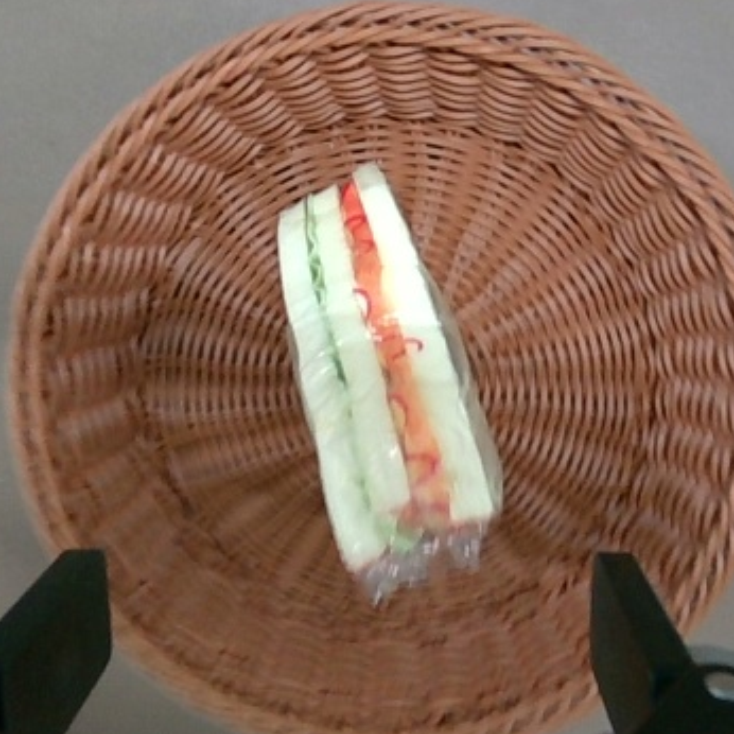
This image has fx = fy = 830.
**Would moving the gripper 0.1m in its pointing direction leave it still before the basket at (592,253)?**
Yes.

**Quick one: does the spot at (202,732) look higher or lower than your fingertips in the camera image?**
Lower.

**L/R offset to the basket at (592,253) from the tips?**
Right: 8.6cm.

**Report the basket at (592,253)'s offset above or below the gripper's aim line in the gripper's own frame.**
Up: 4.2cm.

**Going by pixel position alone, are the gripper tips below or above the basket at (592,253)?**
Below.

